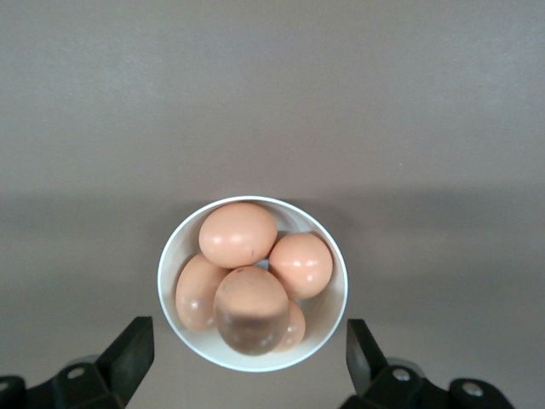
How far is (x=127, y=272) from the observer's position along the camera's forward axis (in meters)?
0.256

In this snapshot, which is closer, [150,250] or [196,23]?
[196,23]

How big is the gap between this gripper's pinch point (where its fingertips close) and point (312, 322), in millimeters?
71

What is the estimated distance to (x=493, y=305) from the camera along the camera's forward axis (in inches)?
9.95

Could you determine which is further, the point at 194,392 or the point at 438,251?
the point at 194,392

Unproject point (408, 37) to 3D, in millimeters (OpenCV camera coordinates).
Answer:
(88, -111, 215)

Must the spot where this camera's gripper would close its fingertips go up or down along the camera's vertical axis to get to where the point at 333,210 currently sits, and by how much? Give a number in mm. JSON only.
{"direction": "up", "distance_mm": 57}

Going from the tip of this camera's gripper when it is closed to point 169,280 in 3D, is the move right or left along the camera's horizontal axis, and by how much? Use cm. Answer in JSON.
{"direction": "left", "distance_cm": 5.8}

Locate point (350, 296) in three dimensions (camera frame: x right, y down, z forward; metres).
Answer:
(0.059, 0.070, 0.255)

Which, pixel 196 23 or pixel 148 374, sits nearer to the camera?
pixel 196 23

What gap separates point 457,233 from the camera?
24.2 centimetres

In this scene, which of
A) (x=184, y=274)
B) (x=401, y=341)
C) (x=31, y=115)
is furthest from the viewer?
(x=401, y=341)

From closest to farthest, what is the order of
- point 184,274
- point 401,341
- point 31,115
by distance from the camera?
point 184,274 < point 31,115 < point 401,341

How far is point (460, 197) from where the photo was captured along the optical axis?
9.30 inches

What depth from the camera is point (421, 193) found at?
0.236m

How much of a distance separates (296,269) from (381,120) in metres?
0.118

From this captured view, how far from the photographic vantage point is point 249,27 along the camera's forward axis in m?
0.217

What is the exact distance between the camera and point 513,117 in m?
0.223

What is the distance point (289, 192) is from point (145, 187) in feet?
0.346

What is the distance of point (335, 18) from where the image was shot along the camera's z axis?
214 mm

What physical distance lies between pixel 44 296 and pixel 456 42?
0.358m

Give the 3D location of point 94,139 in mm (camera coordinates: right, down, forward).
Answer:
(-129, -48, 235)

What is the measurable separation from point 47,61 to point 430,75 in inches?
10.30

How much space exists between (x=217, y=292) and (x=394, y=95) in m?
0.173

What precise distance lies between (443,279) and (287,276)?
5.13 inches

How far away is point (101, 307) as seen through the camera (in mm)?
263

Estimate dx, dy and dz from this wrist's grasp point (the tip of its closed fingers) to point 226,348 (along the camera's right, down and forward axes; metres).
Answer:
(-0.022, 0.037, 0.058)
